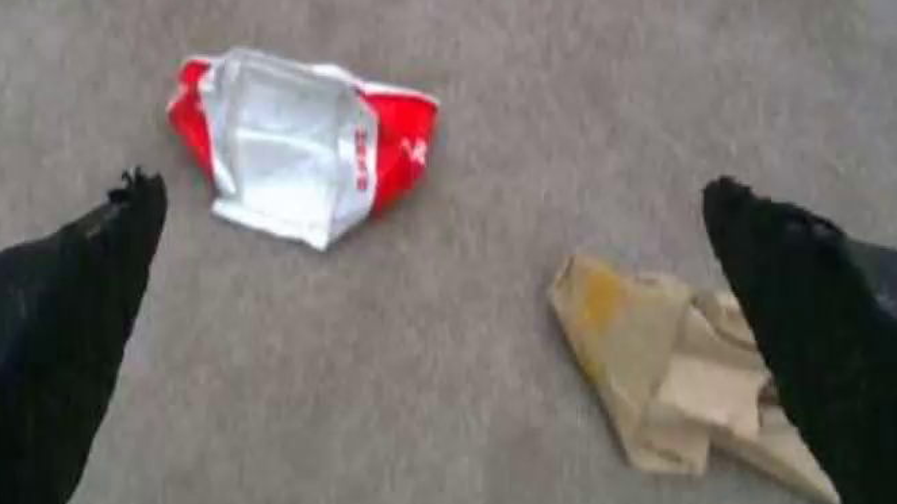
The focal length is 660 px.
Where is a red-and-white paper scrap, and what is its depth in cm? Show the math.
Position in the image: (302, 142)
Endpoints: (168, 108), (415, 184)
Size in the image = sqrt((415 - 168)**2 + (184 - 108)**2) = 258 px
Actual size ~ 14.1 cm
Distance from the camera = focal length * actual size / size in the image = 660 * 14.1 / 258 = 36.1 cm
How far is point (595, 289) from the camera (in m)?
0.338
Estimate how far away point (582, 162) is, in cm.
42.2
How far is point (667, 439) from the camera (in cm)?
32.1
